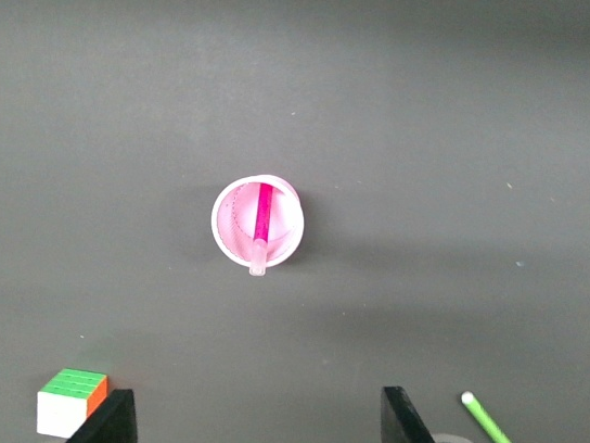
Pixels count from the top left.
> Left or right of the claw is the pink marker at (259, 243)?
Left.
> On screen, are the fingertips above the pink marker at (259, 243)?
No.
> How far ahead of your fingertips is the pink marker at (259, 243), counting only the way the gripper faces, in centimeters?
Approx. 28.5 cm.
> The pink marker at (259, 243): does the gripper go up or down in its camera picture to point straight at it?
Up.
